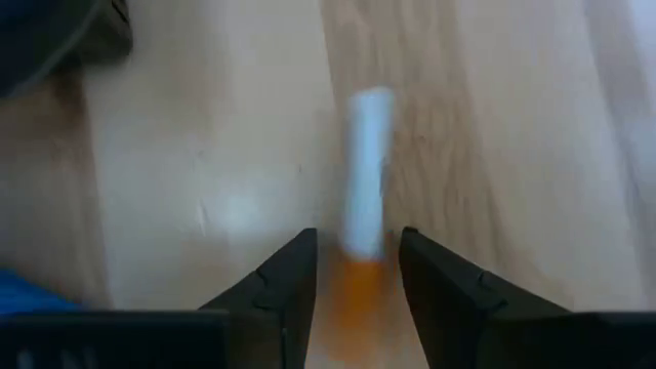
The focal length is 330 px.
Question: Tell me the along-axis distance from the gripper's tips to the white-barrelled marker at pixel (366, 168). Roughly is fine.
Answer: 1 cm ahead.

